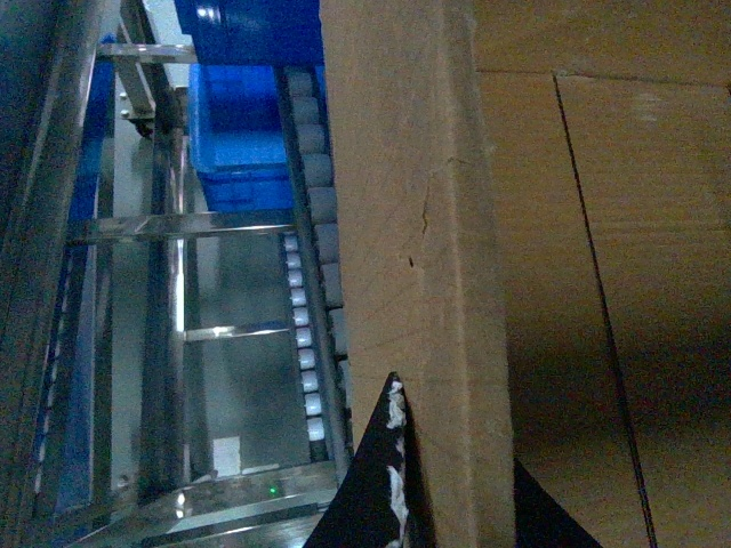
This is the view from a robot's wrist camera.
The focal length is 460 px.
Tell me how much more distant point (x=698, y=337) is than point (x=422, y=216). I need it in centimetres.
20.4

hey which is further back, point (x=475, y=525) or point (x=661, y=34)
point (x=661, y=34)

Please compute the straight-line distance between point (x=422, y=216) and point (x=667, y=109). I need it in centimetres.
32.9

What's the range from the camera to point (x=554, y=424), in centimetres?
24.7

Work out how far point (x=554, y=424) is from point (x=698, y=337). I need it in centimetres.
11.0

